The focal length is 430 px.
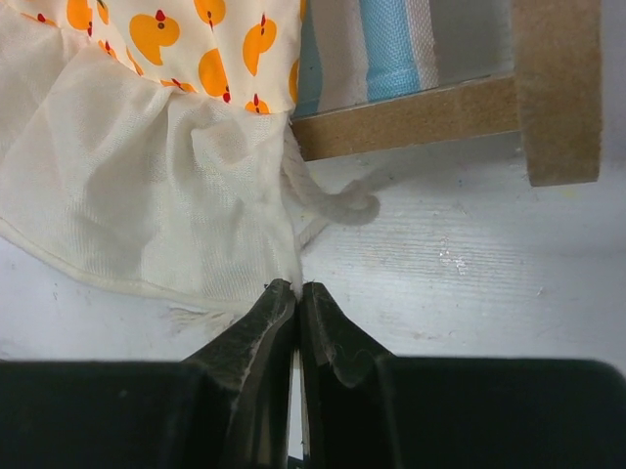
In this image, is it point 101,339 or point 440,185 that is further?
point 101,339

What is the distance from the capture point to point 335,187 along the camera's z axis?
0.848 feet

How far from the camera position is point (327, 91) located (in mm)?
141

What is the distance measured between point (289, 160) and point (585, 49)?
7.4cm

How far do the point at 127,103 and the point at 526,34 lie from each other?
0.13 metres

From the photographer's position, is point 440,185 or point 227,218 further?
point 440,185

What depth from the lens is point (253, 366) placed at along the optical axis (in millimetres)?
73

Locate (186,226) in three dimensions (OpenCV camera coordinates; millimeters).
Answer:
(-45, -3, 152)

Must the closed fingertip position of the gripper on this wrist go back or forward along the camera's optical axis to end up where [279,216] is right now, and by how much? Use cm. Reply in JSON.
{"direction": "back", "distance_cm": 2.1}

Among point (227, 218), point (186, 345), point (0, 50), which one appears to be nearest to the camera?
point (227, 218)

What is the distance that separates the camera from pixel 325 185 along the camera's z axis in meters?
0.26

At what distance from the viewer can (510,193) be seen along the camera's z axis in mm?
213

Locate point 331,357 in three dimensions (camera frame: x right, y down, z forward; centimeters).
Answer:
(0.3, 2.3, 7.8)

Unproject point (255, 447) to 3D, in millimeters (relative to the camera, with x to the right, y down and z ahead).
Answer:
(-10, 38, 75)

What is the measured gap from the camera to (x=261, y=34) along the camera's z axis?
0.396ft

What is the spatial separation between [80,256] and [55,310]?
371 mm

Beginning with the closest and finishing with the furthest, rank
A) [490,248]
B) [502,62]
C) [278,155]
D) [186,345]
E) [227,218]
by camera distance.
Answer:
[278,155] → [227,218] → [502,62] → [490,248] → [186,345]

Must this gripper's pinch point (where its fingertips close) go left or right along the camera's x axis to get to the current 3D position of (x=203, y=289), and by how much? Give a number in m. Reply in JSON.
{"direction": "left", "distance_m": 0.035}

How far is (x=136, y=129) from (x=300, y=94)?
0.06 meters

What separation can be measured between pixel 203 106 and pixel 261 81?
2.8 cm

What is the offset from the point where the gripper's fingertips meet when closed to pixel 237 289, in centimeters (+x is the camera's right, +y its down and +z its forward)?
(-2.2, 0.2, 0.6)

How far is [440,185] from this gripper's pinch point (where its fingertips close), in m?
0.12

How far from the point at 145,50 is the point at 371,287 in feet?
0.60

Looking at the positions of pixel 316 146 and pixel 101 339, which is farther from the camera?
pixel 101 339

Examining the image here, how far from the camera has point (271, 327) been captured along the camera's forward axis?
0.10 meters

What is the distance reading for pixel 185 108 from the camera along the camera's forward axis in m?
0.14

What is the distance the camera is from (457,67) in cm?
21.2
